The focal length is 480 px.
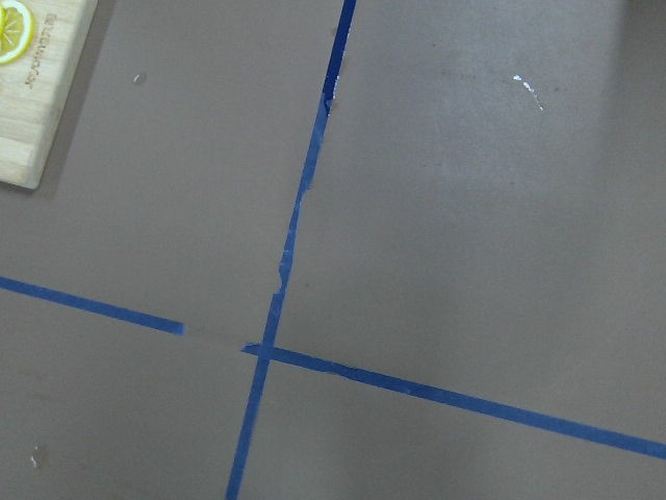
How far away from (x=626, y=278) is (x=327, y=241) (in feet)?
0.72

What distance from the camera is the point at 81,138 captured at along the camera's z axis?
1.399 feet

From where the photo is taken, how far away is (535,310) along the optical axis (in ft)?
1.14

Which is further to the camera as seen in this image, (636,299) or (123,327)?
(123,327)

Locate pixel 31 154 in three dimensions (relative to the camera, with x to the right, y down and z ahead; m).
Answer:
(-0.260, -0.081, 0.413)

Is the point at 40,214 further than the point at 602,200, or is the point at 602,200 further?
the point at 40,214

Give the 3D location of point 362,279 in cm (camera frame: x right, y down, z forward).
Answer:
(2.2, 2.4, 37.1)

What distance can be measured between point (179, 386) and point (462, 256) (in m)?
0.24

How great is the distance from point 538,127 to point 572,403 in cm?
20.2

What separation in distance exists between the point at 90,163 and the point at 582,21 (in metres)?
0.42

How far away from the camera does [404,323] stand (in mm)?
362

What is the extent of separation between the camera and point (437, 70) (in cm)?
38.2

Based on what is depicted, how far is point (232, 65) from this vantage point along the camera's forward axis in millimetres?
411

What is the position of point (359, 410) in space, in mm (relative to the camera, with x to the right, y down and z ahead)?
(19, 121, 359)

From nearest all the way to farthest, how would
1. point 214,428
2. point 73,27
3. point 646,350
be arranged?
point 646,350
point 214,428
point 73,27

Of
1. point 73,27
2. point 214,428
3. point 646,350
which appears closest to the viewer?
point 646,350

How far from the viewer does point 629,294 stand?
1.113 ft

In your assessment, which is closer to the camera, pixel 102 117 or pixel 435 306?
pixel 435 306

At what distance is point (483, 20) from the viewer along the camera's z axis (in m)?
0.38

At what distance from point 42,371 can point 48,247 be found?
0.346 ft

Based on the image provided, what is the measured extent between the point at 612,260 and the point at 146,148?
1.247ft

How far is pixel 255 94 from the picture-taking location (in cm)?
40.4

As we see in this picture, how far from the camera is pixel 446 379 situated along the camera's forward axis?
352 mm
